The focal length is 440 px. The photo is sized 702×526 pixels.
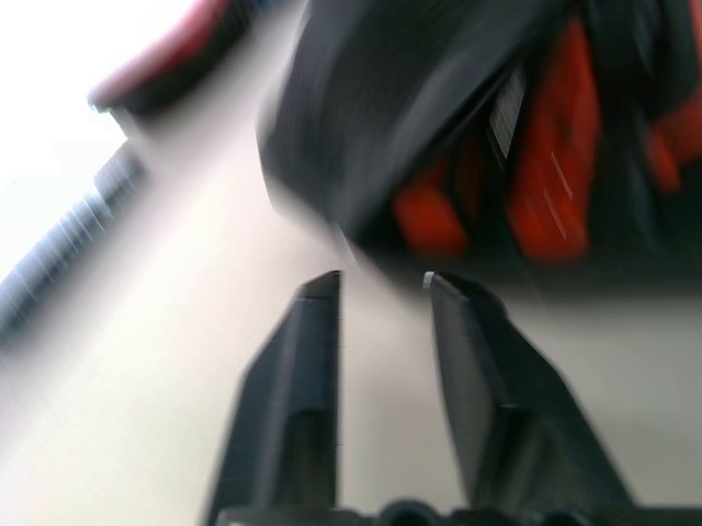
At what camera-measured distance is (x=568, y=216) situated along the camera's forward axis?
115mm

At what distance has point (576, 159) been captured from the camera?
0.368 ft

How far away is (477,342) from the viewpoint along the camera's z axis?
6.9 cm

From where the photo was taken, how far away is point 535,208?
0.384 ft

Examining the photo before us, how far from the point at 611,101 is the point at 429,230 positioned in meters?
0.06

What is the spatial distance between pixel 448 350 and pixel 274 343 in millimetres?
34

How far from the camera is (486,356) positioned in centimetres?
6.6

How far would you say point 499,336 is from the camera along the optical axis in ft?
0.23

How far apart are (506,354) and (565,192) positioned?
67 mm

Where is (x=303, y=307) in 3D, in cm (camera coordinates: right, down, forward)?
(-0.9, 0.8, 7.7)

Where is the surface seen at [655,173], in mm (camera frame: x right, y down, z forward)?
(82, -24, 115)

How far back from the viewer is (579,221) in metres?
0.12

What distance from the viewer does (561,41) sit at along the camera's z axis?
0.342 feet

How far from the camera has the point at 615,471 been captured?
0.06 meters

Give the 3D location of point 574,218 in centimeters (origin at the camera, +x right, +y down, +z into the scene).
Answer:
(6.0, -1.2, 11.5)
